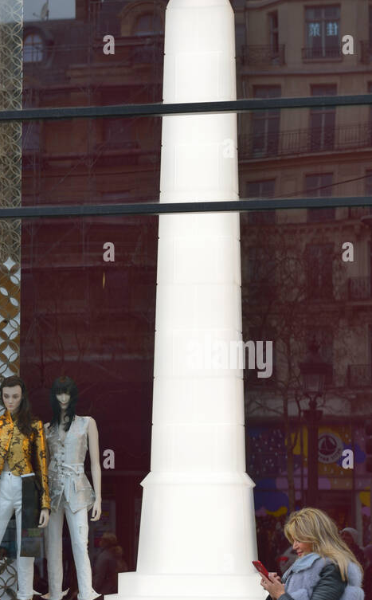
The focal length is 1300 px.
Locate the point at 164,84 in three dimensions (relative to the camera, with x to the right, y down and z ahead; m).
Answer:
(-0.17, -1.67, 10.31)

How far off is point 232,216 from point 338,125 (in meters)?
1.05

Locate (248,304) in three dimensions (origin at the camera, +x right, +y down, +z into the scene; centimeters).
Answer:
(48, 4, 1003)

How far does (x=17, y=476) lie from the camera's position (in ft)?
33.2

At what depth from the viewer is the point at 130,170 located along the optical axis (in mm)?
10259

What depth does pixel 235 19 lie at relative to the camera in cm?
1032

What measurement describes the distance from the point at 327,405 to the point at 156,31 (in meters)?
3.26

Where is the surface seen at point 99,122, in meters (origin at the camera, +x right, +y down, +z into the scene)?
(-0.67, -1.39, 10.34)

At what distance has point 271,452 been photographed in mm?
9786

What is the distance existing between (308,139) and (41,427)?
3.03m

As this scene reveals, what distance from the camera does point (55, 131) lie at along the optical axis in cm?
1039

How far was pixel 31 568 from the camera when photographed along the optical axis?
1005 cm

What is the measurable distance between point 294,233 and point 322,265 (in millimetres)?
326

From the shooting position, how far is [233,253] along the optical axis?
10.1 m

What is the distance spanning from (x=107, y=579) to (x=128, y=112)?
142 inches

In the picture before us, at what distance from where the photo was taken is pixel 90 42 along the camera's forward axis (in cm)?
1053

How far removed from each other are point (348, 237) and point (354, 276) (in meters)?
0.30

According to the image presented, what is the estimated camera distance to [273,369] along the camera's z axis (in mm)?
9893
